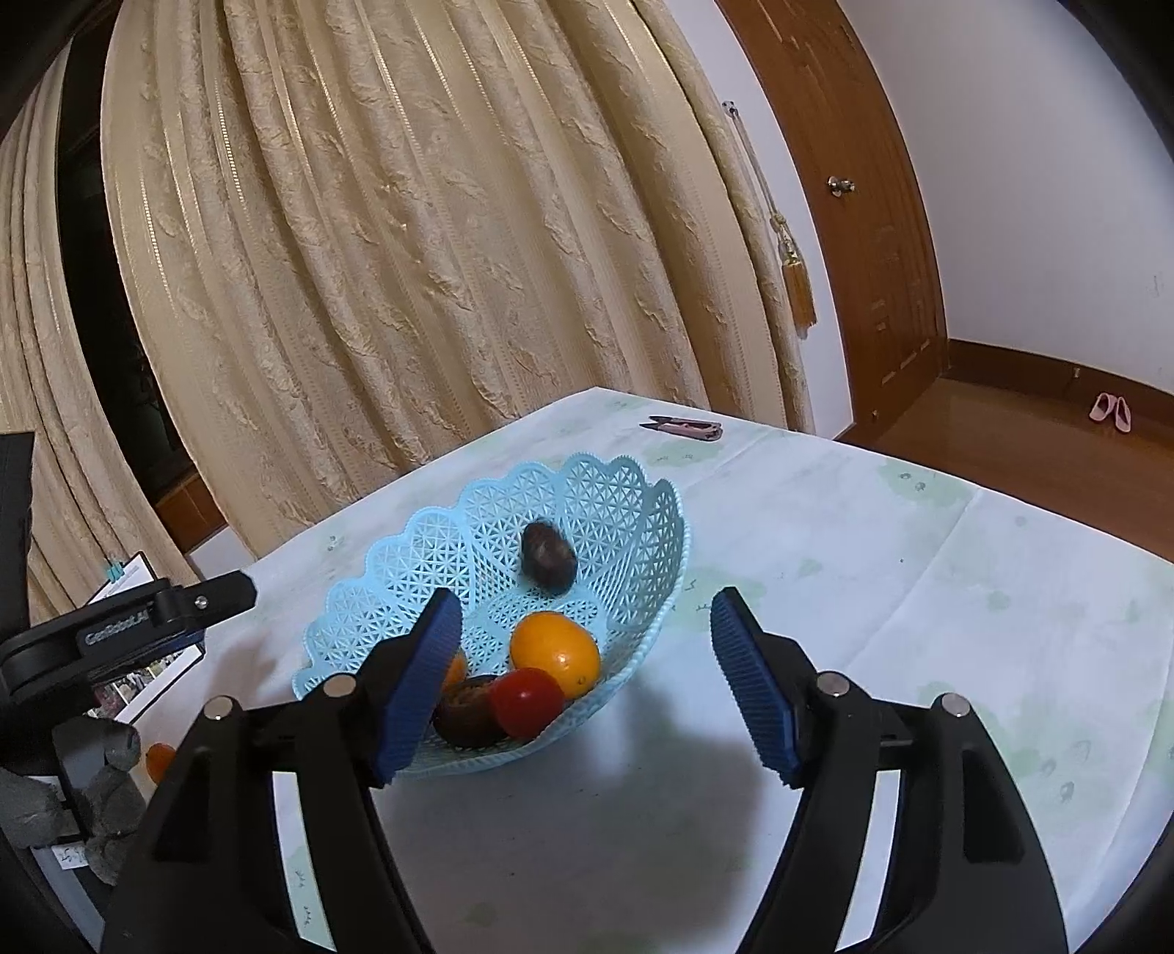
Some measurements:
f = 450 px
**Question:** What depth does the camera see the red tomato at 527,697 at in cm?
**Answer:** 15.0 cm

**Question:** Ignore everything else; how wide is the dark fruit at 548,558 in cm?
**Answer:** 3.1 cm

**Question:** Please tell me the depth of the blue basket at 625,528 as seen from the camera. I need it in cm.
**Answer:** 24.8 cm

